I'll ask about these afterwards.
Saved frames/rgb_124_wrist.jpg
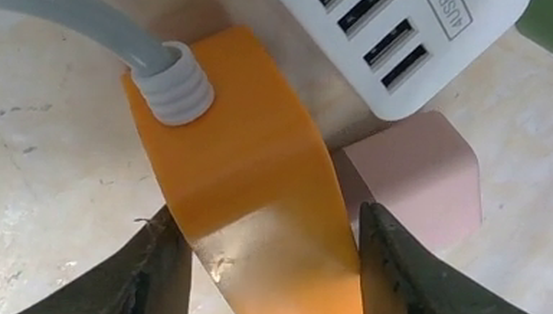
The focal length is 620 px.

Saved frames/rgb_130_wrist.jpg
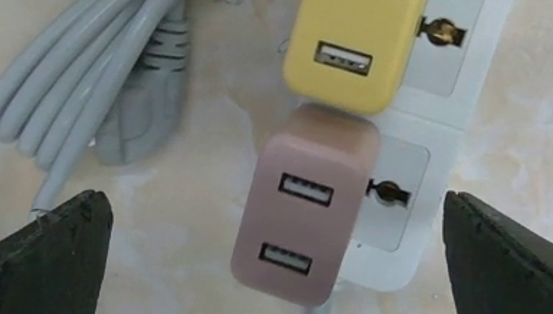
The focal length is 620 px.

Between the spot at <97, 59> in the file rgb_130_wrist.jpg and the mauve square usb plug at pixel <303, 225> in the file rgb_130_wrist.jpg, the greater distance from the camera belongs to the spot at <97, 59> in the file rgb_130_wrist.jpg.
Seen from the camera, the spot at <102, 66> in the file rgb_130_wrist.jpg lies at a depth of 19.2 cm.
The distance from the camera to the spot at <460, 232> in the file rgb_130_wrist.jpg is 13.9 cm.
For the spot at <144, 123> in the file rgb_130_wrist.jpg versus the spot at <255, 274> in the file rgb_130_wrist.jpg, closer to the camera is the spot at <255, 274> in the file rgb_130_wrist.jpg.
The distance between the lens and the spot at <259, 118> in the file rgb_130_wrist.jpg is 22.1 cm.
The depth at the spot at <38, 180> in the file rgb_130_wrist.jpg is 24.9 cm.
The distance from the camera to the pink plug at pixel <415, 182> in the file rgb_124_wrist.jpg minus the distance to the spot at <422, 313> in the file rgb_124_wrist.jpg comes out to 9.3 cm.
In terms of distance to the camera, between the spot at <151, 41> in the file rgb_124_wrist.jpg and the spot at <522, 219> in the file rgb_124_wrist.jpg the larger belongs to the spot at <522, 219> in the file rgb_124_wrist.jpg.
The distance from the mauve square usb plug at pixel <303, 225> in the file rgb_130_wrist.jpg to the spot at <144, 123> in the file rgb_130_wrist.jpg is 8.6 cm.
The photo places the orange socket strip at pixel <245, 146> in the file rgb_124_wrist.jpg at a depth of 11.4 cm.
